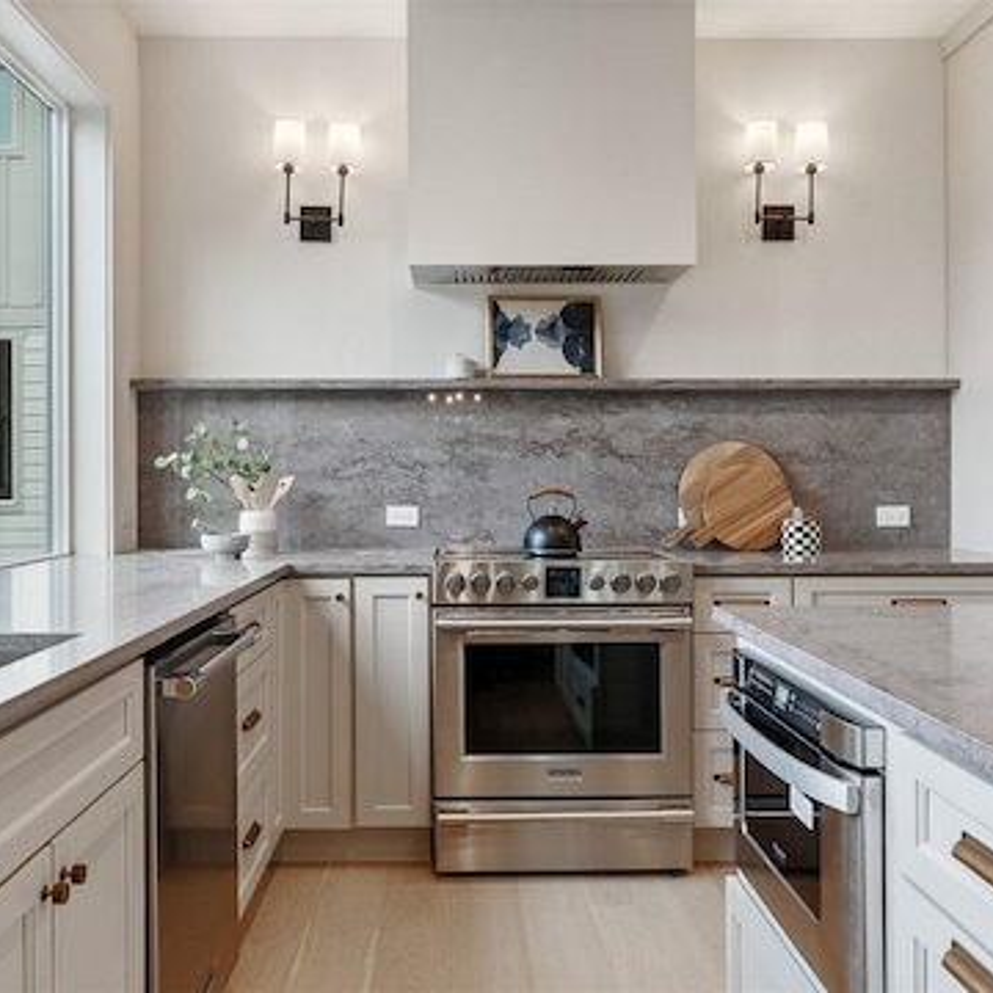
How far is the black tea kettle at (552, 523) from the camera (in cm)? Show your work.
Endpoints: (555, 487), (555, 558)
Physical span ~ 23.0 cm
Apparent span = 558 - 487 = 71 px
Focal length ~ 910 px
Depth = focal length * physical span / apparent span = 910 * 23.0 / 71 = 294.8 cm
